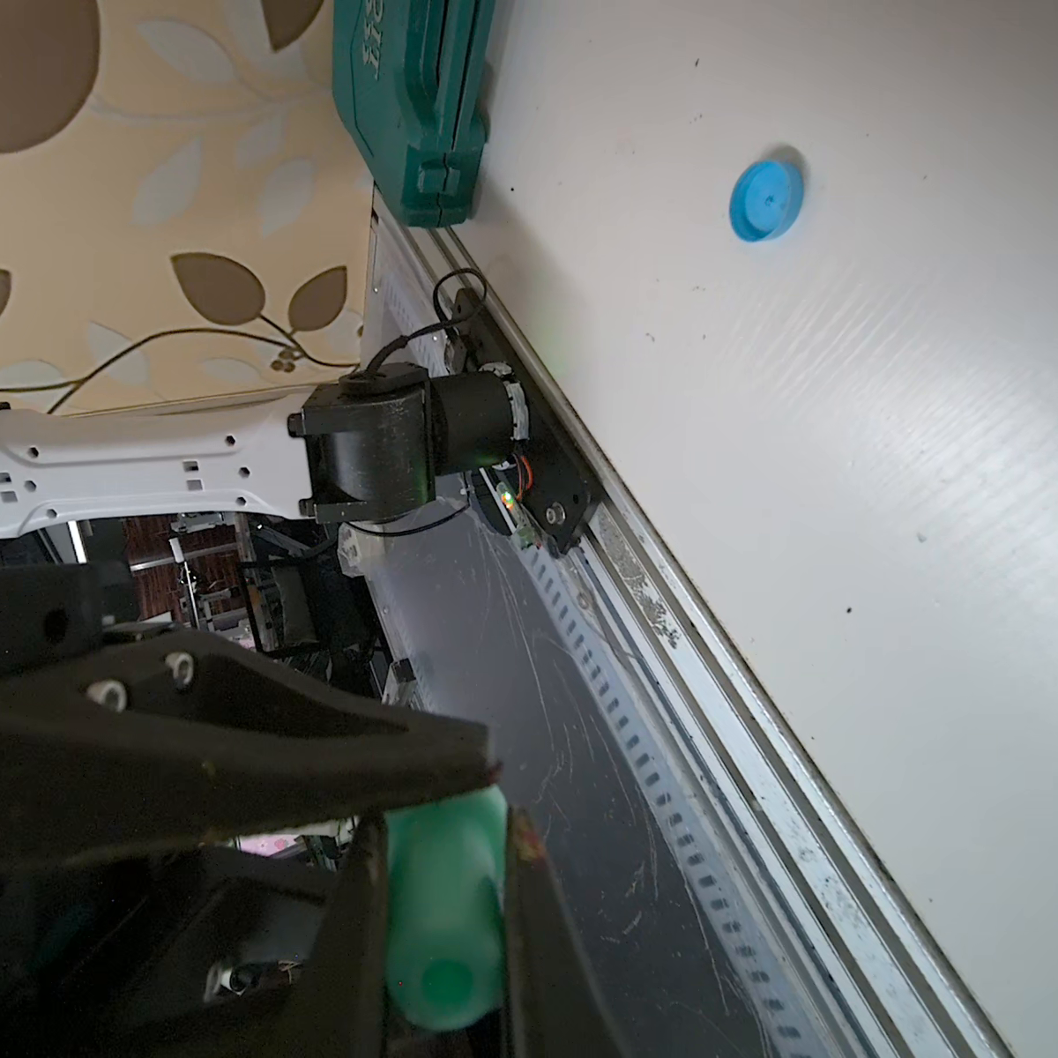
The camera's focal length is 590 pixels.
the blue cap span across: 25 mm
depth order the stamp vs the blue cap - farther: the blue cap
